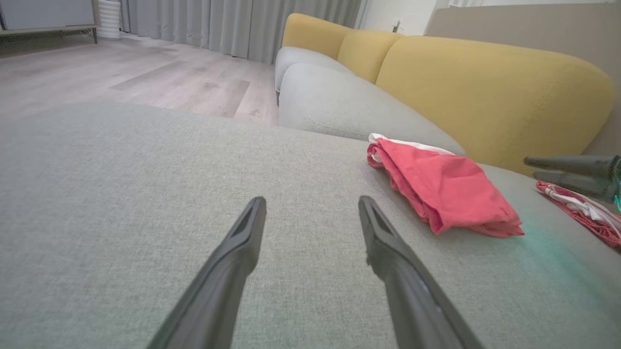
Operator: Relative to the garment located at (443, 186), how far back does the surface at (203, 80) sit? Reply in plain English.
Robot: Around 64.0 inches deeper.
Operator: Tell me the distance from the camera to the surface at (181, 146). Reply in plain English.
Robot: It's roughly 11.1 inches from the lens.
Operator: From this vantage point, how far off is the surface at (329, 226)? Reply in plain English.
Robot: Roughly 8.8 inches.
